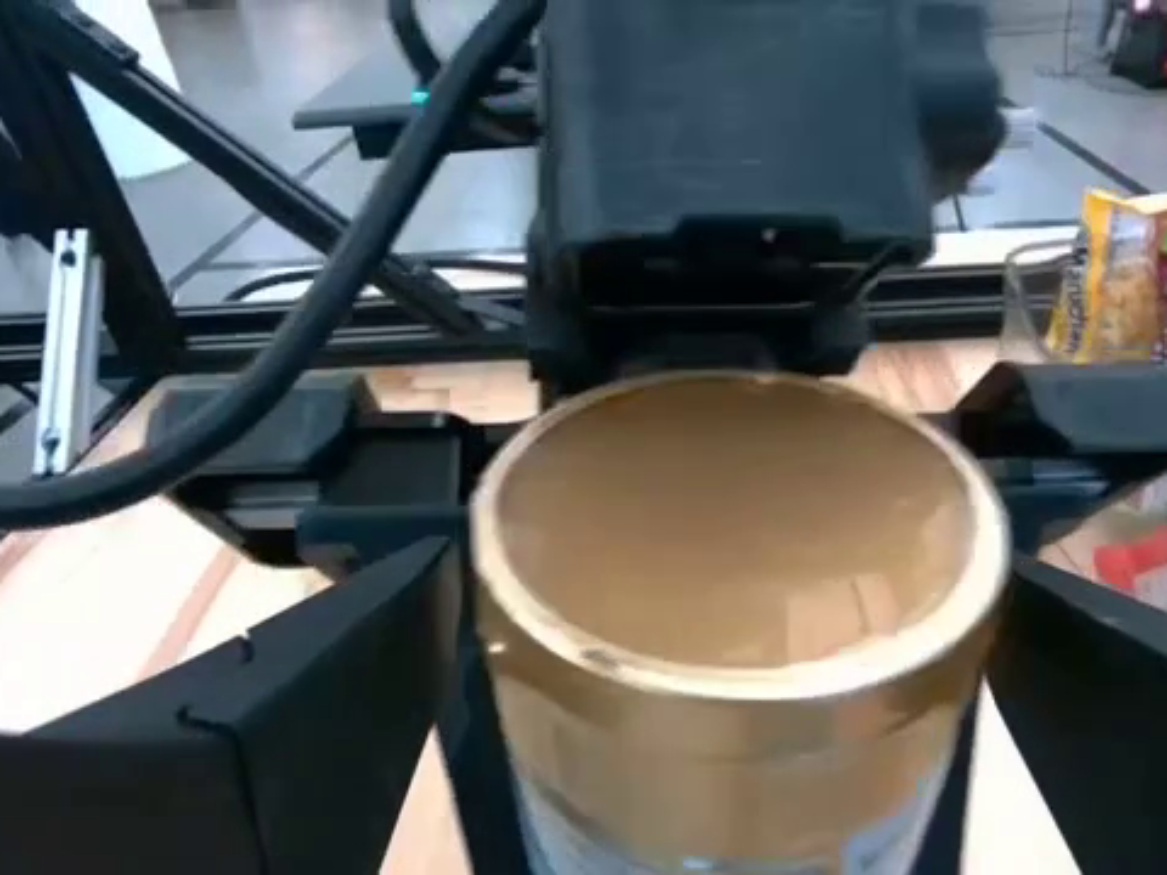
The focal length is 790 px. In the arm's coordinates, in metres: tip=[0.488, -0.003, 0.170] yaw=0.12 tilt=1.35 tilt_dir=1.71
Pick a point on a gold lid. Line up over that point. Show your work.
Gold lid: pixel (737, 565)
Going straight down, the gripper lands at: (722, 576)
Offset right in the picture ≈ 0.001 m
Offset up in the picture ≈ -0.009 m
Picture right, in the arm's axes = (cos(yaw), sin(yaw)) = (cos(0.12), sin(0.12)) = (0.993, 0.120)
Picture up, in the arm's axes = (-sin(yaw), cos(yaw)) = (-0.120, 0.993)
Move = offset right × picture right + offset up × picture up = 0.001 × (0.993, 0.120) + (-0.009) × (-0.120, 0.993) = (0.002, -0.009) m
New position = tip + move = (0.488, -0.003) + (0.002, -0.009) = (0.490, -0.012) m
Distance to move = √(0.002² + (-0.009)²) = 0.009 m
Lined up before moving (within 0.02 m)? 0.009 < 0.02, so yes
